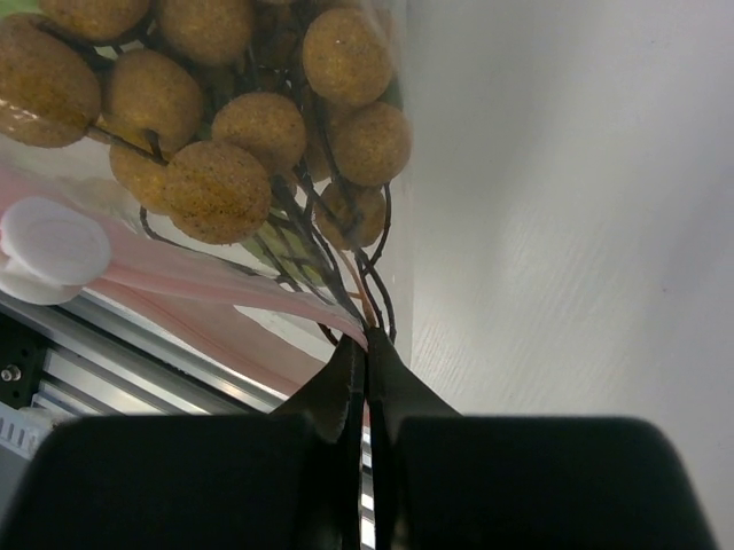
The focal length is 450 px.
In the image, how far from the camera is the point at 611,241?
260 millimetres

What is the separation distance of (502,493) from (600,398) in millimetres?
286

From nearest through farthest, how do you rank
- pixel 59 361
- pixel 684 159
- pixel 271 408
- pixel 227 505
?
pixel 227 505 → pixel 684 159 → pixel 271 408 → pixel 59 361

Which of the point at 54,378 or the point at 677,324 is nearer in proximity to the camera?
the point at 677,324

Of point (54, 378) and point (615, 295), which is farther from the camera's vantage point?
point (54, 378)

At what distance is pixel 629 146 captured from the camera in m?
0.25

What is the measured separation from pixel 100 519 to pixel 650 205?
29.0cm

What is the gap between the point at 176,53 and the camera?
10.0 cm

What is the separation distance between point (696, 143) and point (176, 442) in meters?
0.30

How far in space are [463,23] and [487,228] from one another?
118 mm

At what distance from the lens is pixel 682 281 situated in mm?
256

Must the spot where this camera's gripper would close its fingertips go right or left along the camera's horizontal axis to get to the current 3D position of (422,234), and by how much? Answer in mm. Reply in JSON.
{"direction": "right", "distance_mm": 34}

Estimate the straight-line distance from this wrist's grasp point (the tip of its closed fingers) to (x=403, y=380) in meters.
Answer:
0.05

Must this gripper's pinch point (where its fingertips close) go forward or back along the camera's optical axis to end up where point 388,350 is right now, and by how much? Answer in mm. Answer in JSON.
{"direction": "back", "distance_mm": 29}

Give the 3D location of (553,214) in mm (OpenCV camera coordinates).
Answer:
(107, -38, 264)

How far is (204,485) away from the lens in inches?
1.23

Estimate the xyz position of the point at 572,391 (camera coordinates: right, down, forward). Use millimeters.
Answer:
(126, 70, 280)

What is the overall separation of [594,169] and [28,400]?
456mm

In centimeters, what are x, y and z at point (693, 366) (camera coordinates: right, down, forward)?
(19.1, 5.1, 26.3)

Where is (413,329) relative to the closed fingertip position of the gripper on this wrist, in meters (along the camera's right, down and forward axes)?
(0.029, 0.013, 0.145)

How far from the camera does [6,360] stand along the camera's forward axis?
1.182ft

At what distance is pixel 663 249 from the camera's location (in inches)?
10.04

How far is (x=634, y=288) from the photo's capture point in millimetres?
262

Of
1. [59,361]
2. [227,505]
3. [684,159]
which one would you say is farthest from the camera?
[59,361]

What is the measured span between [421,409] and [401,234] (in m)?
0.21

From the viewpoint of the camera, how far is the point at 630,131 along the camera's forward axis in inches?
9.75
